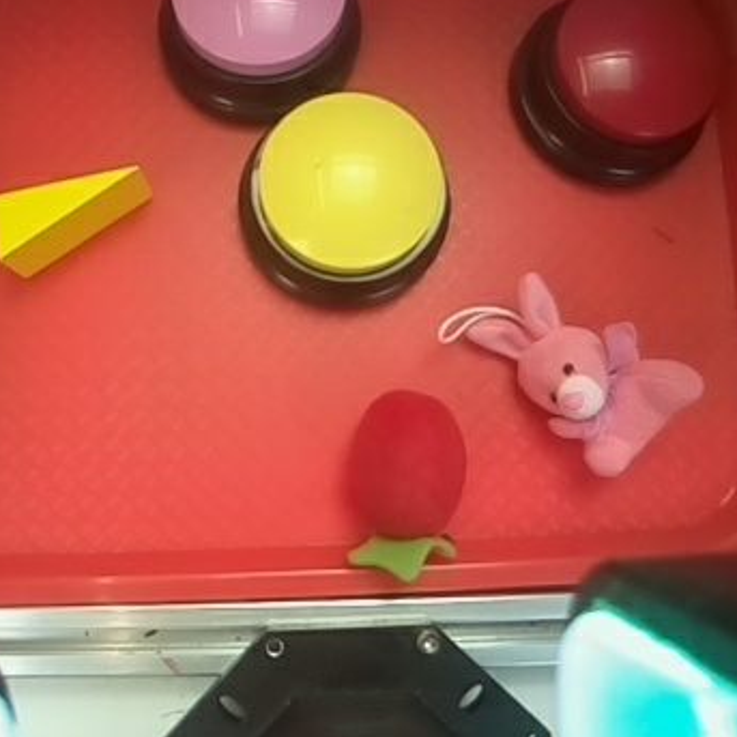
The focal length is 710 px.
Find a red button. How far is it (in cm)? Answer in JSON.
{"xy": [630, 65], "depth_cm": 27.5}
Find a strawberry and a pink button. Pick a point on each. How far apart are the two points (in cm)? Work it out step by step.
Strawberry: pixel (407, 467), depth: about 25.7 cm
Pink button: pixel (261, 3), depth: about 27.0 cm
Gap in the image plane: about 18.7 cm
Depth gap = 27.0 - 25.7 = 1.3 cm
Total distance = sqrt(gap in the image plane^2 + depth gap^2) = sqrt(18.7^2 + 1.3^2) = 18.7 cm
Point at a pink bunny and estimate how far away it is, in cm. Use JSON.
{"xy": [583, 381], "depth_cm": 26.2}
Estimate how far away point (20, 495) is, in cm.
29.2
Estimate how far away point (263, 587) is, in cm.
28.1
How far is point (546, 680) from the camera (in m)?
0.288
